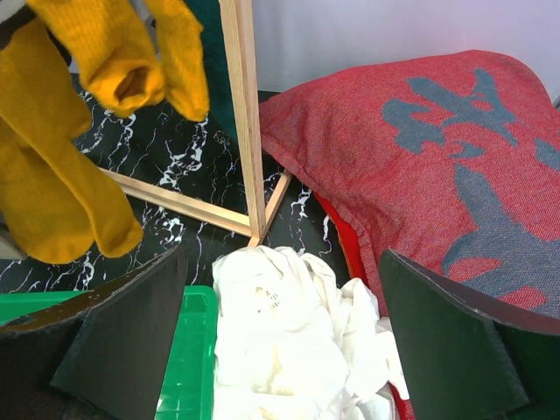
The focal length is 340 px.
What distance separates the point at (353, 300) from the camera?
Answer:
Approximately 0.38 m
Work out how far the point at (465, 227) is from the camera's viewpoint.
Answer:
Approximately 0.34 m
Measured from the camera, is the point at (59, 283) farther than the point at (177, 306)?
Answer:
Yes
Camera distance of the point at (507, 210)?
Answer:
Approximately 0.34 m
